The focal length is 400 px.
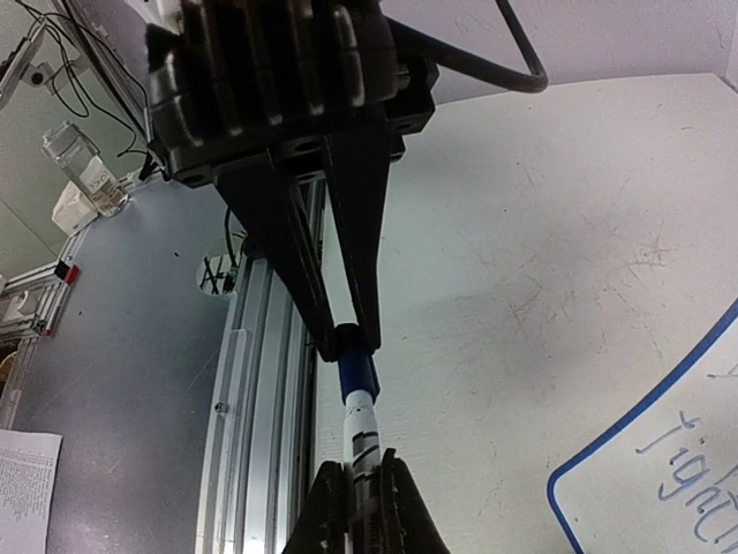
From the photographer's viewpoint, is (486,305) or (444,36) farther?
(444,36)

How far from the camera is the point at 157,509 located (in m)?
0.30

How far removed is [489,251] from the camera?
37.6cm

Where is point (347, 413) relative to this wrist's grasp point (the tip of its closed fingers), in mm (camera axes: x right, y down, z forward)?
(-6, -12, 17)

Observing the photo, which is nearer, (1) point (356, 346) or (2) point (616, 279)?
(1) point (356, 346)

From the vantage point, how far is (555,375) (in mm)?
286

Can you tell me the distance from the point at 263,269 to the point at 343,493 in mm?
390

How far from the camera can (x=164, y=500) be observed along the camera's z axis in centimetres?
30.9

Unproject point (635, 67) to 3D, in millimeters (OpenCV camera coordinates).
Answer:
(471, -357, 500)

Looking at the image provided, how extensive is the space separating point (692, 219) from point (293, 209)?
1.378ft

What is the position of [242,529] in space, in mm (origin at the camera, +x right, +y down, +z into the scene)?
(-98, 211, 278)

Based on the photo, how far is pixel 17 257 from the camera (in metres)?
1.49

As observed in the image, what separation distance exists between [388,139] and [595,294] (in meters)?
0.28

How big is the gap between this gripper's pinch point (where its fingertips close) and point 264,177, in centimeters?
9.1

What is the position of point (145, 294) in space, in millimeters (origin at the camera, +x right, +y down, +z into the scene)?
(-295, 25, 495)

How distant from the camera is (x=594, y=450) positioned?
18.6 centimetres

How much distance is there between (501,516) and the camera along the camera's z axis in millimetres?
238

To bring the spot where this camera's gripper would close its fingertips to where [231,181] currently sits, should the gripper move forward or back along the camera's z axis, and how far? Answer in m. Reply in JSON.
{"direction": "forward", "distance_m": 0.024}

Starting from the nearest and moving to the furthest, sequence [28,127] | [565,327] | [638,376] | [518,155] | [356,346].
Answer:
[356,346], [638,376], [565,327], [518,155], [28,127]

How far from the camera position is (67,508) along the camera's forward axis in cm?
32.3

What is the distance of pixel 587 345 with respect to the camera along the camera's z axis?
28.9 centimetres

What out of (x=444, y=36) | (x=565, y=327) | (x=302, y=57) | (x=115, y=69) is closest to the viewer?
(x=302, y=57)

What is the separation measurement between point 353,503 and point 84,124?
0.86 meters

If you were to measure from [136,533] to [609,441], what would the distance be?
0.41 meters

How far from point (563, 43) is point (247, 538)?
73.7 centimetres

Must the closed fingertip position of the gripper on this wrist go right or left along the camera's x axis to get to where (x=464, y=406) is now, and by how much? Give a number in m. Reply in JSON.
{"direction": "right", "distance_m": 0.081}

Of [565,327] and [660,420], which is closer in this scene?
[660,420]
